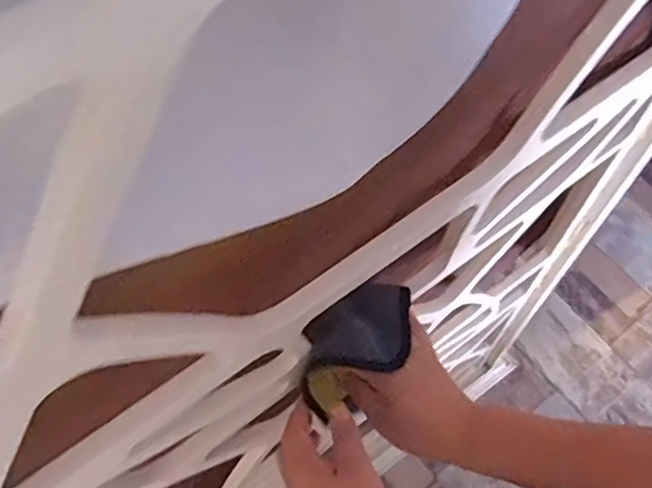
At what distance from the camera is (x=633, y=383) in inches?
54.74

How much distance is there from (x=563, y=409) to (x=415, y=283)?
957 millimetres

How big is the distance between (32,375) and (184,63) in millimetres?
161

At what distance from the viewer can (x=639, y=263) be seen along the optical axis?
5.011ft

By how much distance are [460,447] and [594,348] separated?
3.580 feet

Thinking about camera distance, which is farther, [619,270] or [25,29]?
[619,270]

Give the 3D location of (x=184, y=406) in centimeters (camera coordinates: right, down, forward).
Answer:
(-9.8, 11.3, 42.9)

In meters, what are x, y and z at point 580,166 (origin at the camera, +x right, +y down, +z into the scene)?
(0.259, -0.079, 0.631)

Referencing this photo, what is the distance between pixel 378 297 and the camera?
0.533m

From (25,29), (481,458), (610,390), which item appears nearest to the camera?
(25,29)

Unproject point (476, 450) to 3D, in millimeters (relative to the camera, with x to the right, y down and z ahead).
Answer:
(115, 157, 471)

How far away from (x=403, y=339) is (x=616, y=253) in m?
1.206

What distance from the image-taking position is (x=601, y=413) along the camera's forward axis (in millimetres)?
1364

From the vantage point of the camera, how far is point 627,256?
60.27 inches

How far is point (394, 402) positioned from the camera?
495 mm

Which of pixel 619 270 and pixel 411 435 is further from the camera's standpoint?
pixel 619 270

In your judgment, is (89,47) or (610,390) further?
(610,390)

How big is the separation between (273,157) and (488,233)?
0.343m

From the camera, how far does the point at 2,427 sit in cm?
27.9

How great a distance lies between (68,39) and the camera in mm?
170

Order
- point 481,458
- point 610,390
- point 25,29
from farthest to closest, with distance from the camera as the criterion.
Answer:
1. point 610,390
2. point 481,458
3. point 25,29

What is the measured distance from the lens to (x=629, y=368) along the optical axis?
1.409m

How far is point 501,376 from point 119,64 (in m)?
1.363
